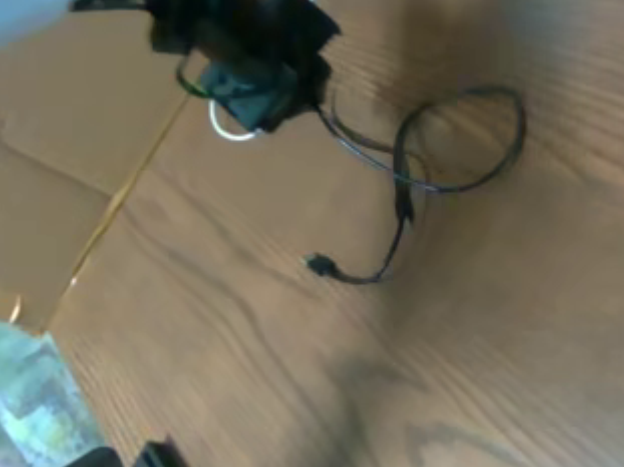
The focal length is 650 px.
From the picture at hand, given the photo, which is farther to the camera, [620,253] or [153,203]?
[153,203]

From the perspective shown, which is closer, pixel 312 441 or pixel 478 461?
pixel 478 461

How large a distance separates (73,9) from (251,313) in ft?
1.14

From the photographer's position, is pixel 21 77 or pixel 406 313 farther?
pixel 21 77

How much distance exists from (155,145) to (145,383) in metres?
0.35

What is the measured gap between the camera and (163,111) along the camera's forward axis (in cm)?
89.5

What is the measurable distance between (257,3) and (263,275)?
28.0 cm

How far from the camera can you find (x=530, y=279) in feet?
1.43

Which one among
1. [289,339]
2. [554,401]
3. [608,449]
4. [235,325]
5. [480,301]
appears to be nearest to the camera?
[608,449]

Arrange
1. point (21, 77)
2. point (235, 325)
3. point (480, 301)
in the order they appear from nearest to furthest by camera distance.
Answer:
1. point (480, 301)
2. point (235, 325)
3. point (21, 77)

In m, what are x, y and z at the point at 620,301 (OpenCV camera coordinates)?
(0.193, 0.042, 0.385)

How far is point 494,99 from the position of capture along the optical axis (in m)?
0.53

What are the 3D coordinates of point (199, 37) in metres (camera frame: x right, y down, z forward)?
(-0.066, -0.118, 0.409)

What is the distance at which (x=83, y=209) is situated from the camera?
89.1cm

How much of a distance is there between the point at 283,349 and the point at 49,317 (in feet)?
1.55

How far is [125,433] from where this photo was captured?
2.260 ft

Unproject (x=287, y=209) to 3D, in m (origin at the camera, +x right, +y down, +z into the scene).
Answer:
(-0.022, -0.023, 0.654)

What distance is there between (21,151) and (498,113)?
0.58 m

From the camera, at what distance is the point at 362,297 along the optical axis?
537mm

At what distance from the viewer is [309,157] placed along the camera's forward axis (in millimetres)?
664

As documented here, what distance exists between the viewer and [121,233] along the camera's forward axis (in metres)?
0.87

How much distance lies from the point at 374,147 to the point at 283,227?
0.394ft

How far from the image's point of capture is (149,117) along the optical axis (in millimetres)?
888
